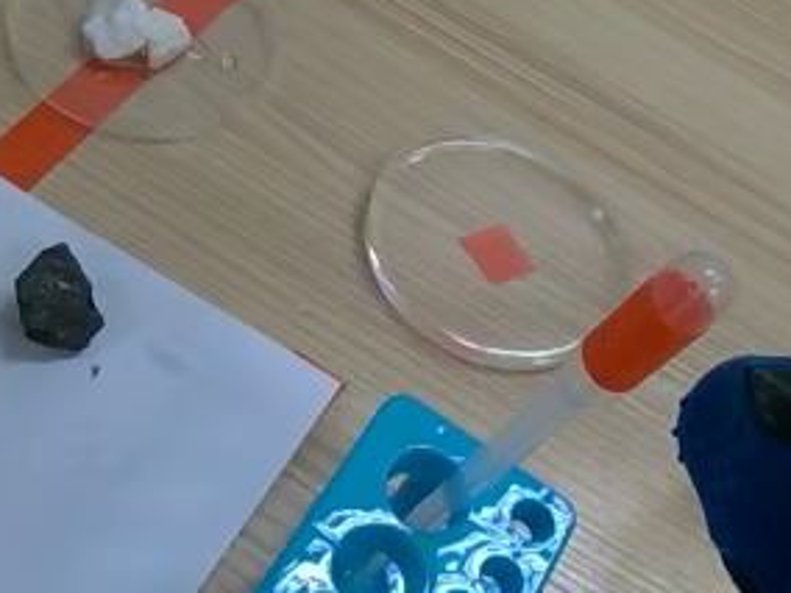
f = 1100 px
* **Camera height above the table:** 280 millimetres
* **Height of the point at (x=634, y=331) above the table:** 149 millimetres
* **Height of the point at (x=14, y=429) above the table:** 0 millimetres
